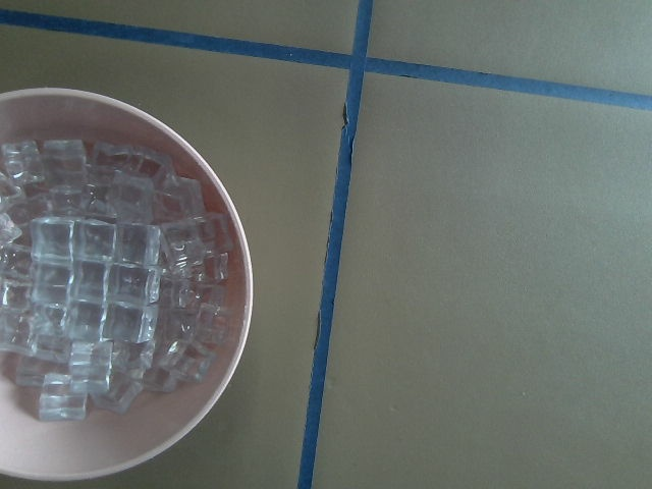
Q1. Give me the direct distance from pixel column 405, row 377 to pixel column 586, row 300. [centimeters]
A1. roughly 14.4 centimeters

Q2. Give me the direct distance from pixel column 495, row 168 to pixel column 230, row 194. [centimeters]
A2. roughly 19.0 centimeters

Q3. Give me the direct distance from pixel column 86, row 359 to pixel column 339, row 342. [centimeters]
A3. roughly 16.5 centimeters

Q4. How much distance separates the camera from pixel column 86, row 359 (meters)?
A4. roughly 0.285 meters

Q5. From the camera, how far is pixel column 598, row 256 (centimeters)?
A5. roughly 34.3 centimeters

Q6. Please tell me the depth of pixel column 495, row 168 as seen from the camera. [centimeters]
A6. roughly 33.8 centimeters

